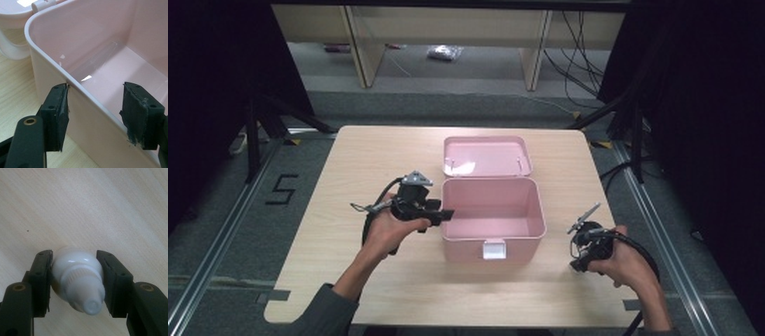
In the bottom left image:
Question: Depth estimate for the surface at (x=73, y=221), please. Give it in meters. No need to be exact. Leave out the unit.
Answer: 0.14

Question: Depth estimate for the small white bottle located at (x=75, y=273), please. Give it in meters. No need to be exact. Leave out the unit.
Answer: 0.08

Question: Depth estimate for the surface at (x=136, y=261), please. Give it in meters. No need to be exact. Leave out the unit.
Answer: 0.15

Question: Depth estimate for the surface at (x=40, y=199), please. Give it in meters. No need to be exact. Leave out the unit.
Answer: 0.13

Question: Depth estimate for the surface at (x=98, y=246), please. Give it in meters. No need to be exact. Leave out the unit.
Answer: 0.14

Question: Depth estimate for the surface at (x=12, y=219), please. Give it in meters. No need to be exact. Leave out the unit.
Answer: 0.12

